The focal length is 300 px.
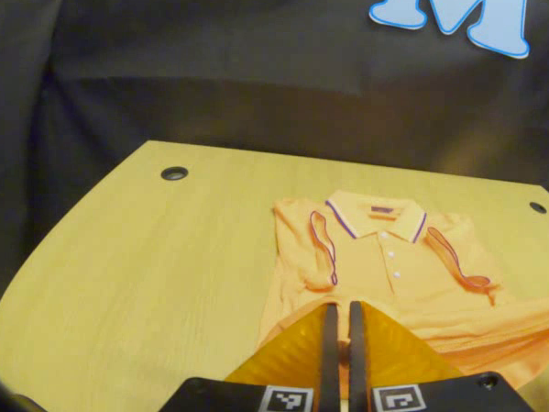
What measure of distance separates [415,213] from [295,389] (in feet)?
1.654

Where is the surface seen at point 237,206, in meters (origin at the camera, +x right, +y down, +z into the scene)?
(-0.068, 0.001, 0.533)

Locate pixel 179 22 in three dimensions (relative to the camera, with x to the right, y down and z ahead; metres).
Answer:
(-0.265, -0.482, 0.555)

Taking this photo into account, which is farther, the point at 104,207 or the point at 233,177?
the point at 233,177

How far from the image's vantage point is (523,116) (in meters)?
0.534

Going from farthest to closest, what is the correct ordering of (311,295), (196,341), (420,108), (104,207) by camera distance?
1. (420,108)
2. (104,207)
3. (311,295)
4. (196,341)

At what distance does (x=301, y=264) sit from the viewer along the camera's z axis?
394 millimetres

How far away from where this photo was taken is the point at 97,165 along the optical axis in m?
0.883

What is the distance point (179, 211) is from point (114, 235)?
132 mm

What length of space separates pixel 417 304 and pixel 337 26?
2.028ft

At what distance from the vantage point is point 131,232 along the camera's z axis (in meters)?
0.456

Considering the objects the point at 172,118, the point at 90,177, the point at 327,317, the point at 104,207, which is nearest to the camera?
the point at 327,317

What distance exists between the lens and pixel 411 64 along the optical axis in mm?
526

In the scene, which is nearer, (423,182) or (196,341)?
(196,341)

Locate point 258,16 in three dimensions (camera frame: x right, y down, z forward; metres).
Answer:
(-0.064, -0.466, 0.526)

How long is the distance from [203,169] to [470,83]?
26.41 inches

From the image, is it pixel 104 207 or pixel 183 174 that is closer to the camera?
pixel 104 207

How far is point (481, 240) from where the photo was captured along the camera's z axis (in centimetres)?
44.5

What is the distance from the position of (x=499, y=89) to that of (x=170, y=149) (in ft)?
2.839

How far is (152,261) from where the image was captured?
408mm

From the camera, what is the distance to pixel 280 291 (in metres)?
0.364

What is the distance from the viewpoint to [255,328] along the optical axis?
1.063 feet

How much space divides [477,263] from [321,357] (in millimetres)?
402
